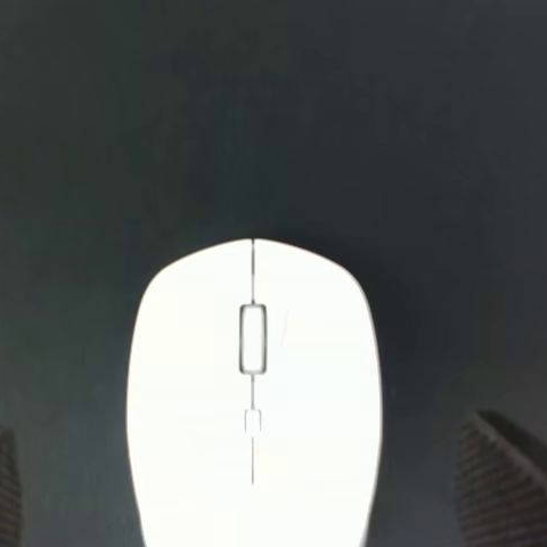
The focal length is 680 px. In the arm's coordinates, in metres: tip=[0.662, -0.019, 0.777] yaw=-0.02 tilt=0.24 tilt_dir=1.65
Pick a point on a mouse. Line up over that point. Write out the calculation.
Mouse: pixel (254, 389)
Spot straight below the gripper: (236, 387)
Error right in the picture ≈ 0.004 m
Error up in the picture ≈ 0.000 m
Picture right, in the arm's axes = (cos(yaw), sin(yaw)) = (cos(-0.02), sin(-0.02)) = (1.000, -0.020)
Picture up, in the arm's axes = (-sin(yaw), cos(yaw)) = (0.020, 1.000)
Move = error right * picture right + error up * picture up = 0.004 * (1.000, -0.020) + 0.000 * (0.020, 1.000) = (0.004, 0.000) m
Target = tip + move = (0.662, -0.019) + (0.004, 0.000) = (0.666, -0.019) m
Distance to move = sqrt(0.004^2 + 0.000^2) = 0.004 m
Lined up before moving (within 0.02 m)? 0.004 < 0.02, so yes
